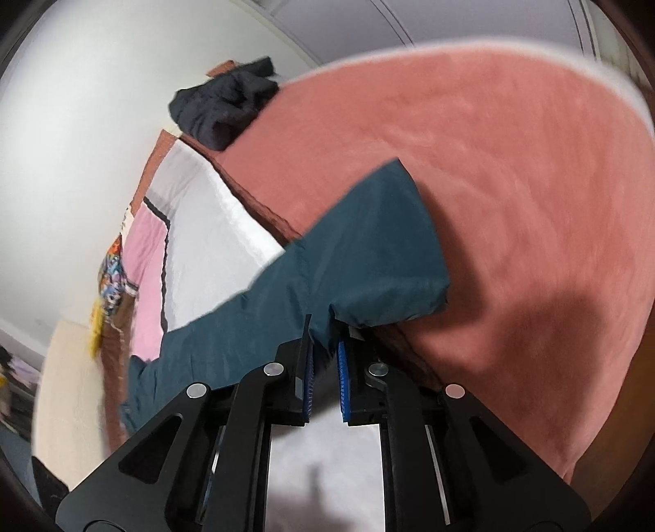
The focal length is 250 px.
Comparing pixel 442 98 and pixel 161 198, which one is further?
pixel 161 198

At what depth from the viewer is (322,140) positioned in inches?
12.96

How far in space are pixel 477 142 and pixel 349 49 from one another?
145.9 centimetres

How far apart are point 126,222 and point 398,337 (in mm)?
1522

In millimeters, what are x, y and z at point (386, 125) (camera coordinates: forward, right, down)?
(263, 75, -164)

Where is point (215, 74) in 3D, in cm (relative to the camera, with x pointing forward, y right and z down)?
(107.8, -65.7, -112.9)

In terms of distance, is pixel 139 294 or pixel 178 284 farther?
pixel 139 294

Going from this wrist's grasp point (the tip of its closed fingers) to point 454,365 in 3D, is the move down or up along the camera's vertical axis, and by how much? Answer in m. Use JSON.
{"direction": "down", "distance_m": 0.029}

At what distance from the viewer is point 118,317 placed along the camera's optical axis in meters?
0.986

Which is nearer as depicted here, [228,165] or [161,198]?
[228,165]

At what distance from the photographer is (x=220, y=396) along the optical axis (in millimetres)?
75

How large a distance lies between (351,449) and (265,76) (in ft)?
4.399

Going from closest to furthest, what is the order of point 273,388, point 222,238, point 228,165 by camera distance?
point 273,388 < point 222,238 < point 228,165

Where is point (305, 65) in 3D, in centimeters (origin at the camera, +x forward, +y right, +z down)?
(134.6, -13.7, -137.7)

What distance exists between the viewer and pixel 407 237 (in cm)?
14.2

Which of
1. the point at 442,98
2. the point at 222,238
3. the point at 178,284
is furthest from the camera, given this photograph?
the point at 178,284

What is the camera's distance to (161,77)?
925mm

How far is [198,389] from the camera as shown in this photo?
0.229ft

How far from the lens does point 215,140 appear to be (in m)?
0.663

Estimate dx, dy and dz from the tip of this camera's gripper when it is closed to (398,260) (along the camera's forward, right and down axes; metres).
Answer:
(0.003, 0.039, -0.037)

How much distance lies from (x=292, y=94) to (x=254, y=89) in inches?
7.50

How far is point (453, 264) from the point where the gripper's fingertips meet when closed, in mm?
99

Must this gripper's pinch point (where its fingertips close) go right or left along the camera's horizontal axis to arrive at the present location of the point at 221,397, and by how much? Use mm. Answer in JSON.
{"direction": "left", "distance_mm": 38}

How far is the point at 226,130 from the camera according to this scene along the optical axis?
2.089ft

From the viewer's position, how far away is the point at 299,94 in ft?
1.691

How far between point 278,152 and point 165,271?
0.502 m

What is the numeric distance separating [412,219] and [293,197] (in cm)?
19.3
